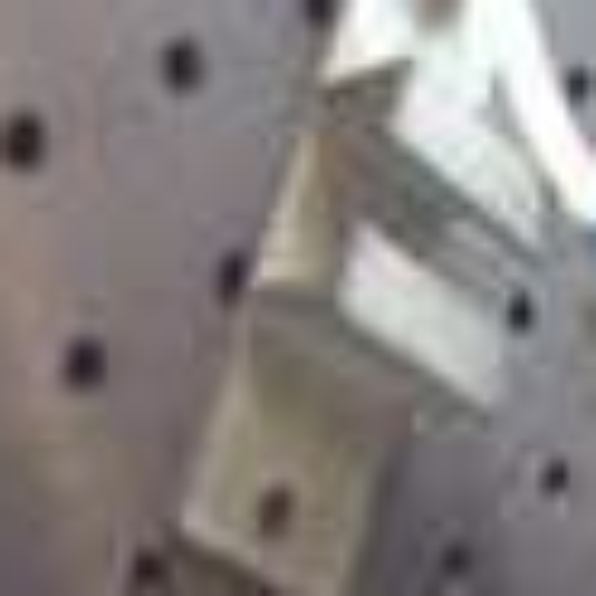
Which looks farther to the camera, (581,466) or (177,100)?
(581,466)

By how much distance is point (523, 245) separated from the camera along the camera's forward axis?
5.27 inches

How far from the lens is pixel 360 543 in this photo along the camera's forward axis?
155 millimetres

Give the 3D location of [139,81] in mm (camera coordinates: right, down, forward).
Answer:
(-22, -22, 136)

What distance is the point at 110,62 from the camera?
0.440 ft

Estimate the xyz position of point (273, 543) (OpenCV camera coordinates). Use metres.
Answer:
(-0.004, 0.026, 0.144)

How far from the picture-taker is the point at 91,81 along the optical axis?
5.24 inches

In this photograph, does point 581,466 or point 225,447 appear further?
point 581,466

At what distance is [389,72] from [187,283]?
1.41 inches

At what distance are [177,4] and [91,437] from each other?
0.151 feet

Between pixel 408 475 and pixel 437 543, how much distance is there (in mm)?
11

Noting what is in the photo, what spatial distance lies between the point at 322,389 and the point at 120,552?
0.112 feet

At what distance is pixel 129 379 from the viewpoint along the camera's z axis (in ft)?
0.45

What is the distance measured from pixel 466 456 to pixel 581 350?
0.096ft

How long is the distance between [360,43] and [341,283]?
0.04m

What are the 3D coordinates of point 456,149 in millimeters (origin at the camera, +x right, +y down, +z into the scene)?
(20, -14, 129)

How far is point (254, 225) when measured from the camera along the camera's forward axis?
14.5 centimetres

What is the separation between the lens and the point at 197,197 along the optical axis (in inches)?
5.55

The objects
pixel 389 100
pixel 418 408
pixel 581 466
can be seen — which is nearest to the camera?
pixel 389 100

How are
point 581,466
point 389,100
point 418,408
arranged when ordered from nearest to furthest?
point 389,100, point 418,408, point 581,466

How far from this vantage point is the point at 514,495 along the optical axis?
169 millimetres

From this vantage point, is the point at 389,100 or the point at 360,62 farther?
the point at 360,62

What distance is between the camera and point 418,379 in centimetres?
13.3
